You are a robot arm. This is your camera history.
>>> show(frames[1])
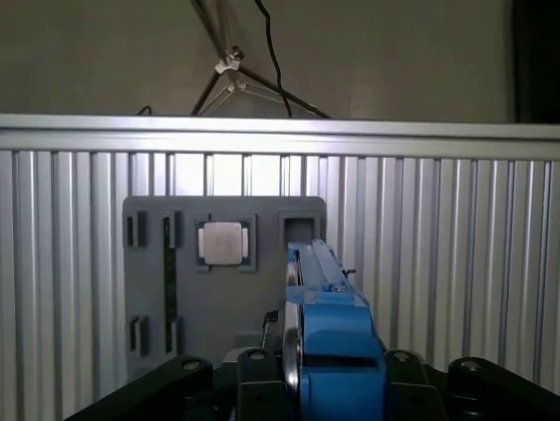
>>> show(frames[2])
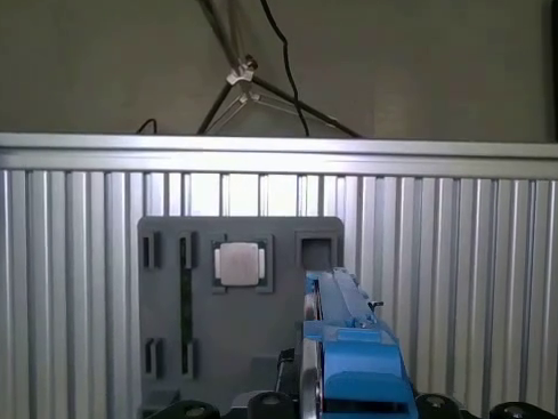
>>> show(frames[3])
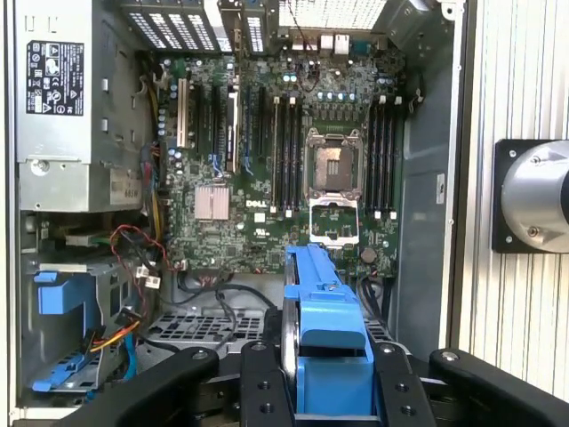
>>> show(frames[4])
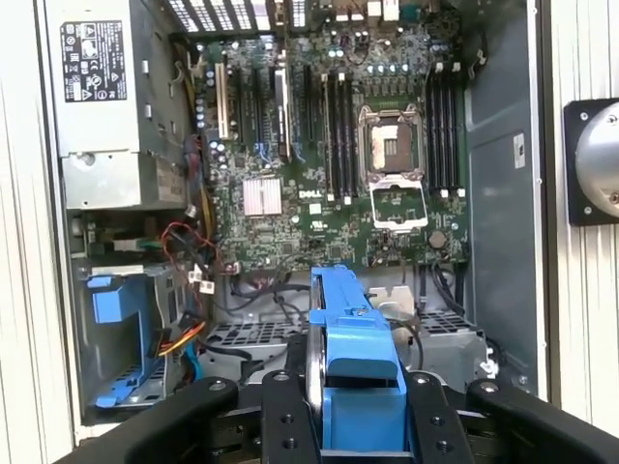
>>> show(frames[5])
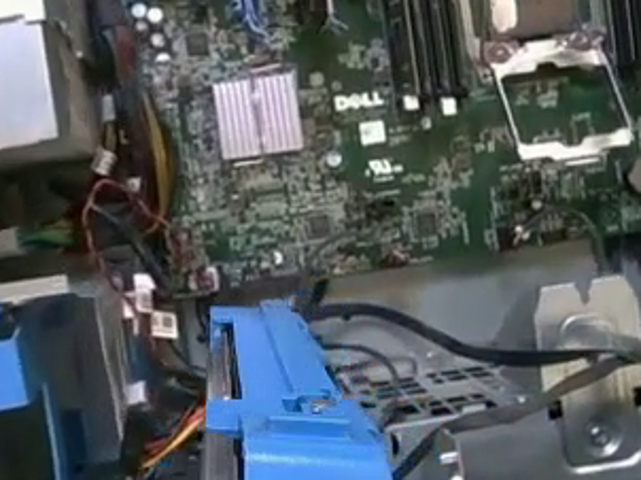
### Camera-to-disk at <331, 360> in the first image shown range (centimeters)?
Somewhere near 11.0 cm.

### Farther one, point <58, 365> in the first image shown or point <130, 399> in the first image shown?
I think point <58, 365> in the first image shown.

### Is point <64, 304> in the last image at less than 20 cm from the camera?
No.

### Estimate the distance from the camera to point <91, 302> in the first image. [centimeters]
Looks like 41.4 cm.

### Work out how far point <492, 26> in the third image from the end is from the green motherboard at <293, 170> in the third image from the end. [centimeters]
34.1 cm

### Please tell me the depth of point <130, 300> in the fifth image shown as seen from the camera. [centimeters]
40.0 cm or so.

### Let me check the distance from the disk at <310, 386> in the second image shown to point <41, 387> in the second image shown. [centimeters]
I'd say 45.7 cm.

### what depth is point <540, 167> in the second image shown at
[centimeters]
Roughly 45.7 cm from the viewpoint.

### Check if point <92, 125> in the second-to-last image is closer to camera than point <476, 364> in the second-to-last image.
Yes.

